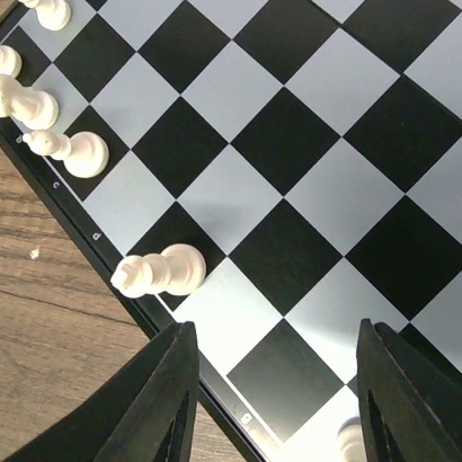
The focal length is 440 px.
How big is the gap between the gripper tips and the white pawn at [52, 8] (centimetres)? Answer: 18.9 cm
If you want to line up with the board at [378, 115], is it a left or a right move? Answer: right
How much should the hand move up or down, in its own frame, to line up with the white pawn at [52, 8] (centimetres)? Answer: 6.3 cm up
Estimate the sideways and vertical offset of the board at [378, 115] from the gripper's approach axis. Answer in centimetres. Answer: 3.8 cm right, then 2.8 cm up
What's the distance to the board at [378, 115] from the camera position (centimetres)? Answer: 16.4 cm
